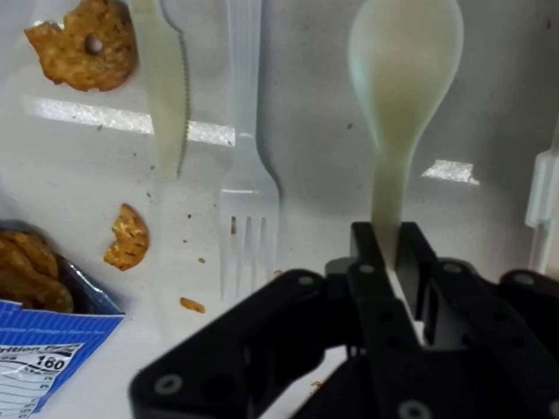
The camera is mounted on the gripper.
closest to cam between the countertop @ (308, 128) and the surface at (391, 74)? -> Looks like the surface at (391, 74).
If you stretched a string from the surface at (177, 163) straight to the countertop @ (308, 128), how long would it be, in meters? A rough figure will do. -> The distance is about 0.06 meters.
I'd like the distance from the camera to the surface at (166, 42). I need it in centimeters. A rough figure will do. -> Depth: 17 centimeters.
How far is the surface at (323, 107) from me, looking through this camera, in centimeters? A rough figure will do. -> The surface at (323, 107) sits about 18 centimeters away.
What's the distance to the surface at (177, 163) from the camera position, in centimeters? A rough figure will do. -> 19 centimeters from the camera.
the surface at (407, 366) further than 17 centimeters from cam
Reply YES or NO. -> NO
